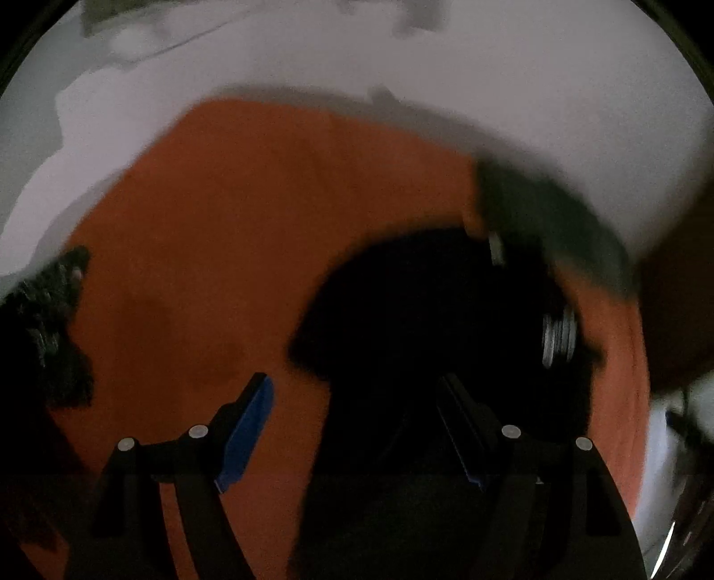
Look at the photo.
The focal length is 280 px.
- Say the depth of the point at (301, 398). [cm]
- Around 28.0 cm
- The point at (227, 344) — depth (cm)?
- Around 29.1 cm
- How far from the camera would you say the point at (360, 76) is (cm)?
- Around 62.0 cm
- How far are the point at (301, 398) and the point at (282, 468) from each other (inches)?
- Around 3.2 in
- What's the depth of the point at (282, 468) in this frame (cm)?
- Around 24.2 cm
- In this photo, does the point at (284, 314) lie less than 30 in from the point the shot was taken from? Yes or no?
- Yes
